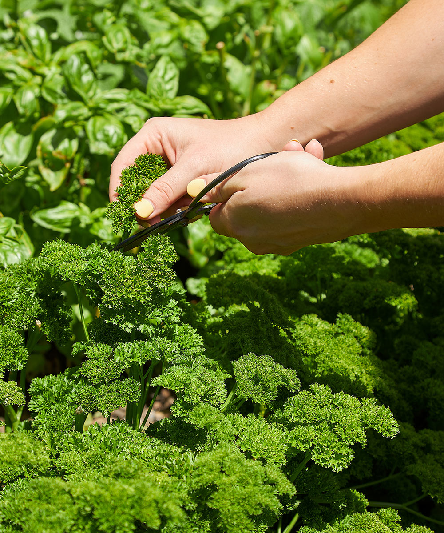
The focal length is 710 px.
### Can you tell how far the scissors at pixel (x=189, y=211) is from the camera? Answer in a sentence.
It's 60 centimeters away.

